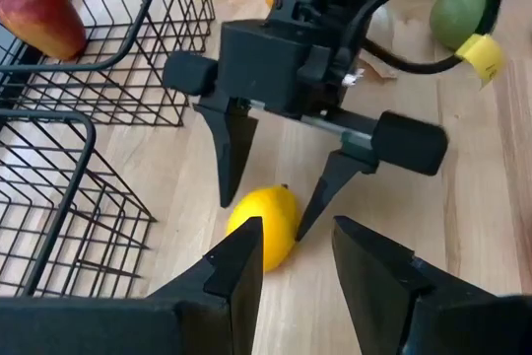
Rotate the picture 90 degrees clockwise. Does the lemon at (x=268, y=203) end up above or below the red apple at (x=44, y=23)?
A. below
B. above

A

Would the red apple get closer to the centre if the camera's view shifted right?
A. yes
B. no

B

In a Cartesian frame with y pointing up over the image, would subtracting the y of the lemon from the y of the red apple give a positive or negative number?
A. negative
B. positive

B

